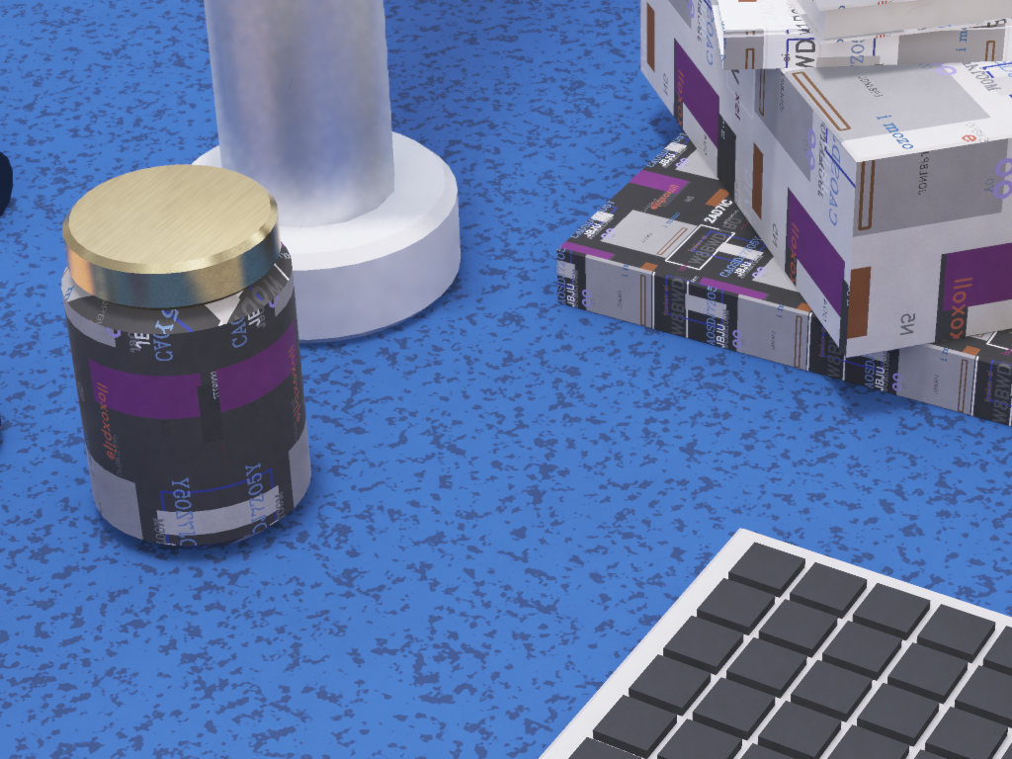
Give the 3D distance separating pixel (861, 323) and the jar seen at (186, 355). about 21.3 centimetres
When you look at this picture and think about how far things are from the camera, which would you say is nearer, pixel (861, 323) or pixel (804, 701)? pixel (804, 701)
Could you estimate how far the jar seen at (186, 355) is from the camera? about 68.7 centimetres
